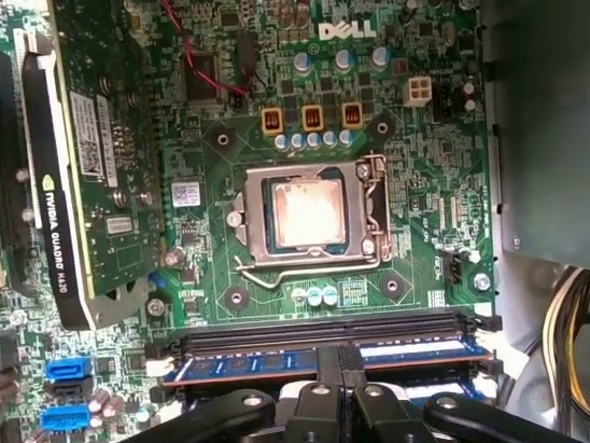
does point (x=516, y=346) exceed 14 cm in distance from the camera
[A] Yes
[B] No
A
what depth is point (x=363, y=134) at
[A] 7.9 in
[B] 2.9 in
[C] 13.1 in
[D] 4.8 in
A
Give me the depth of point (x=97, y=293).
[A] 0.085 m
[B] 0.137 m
B
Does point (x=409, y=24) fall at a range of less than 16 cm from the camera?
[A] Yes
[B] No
B
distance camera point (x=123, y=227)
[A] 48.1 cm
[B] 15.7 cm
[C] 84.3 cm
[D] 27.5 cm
B
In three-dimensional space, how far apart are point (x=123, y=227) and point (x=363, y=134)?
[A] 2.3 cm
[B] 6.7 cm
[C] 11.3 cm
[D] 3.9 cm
C
